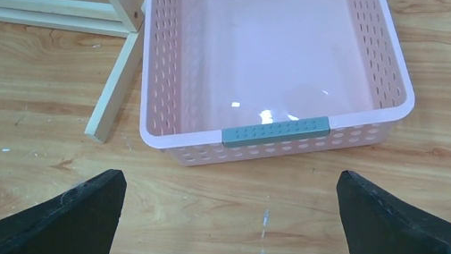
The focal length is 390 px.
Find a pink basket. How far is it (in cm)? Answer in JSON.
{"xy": [276, 78], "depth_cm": 39.7}
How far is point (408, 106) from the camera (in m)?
0.275
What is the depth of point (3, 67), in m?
0.461
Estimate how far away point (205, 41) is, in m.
0.430
